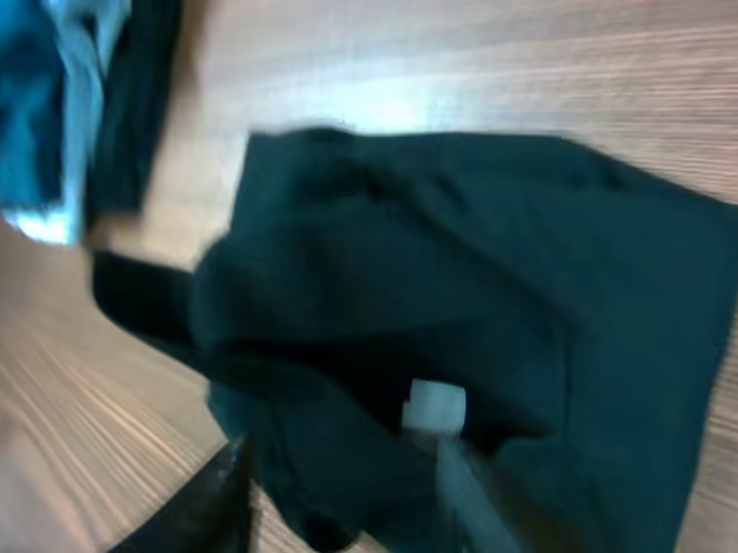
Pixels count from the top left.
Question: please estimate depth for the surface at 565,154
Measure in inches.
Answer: 8.5 in

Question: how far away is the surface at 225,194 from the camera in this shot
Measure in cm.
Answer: 36.8 cm

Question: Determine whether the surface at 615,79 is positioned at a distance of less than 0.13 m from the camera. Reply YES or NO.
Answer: NO

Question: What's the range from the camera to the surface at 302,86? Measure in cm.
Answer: 33.2 cm

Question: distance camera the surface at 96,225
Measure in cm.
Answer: 48.6 cm

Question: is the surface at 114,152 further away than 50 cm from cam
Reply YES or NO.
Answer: NO

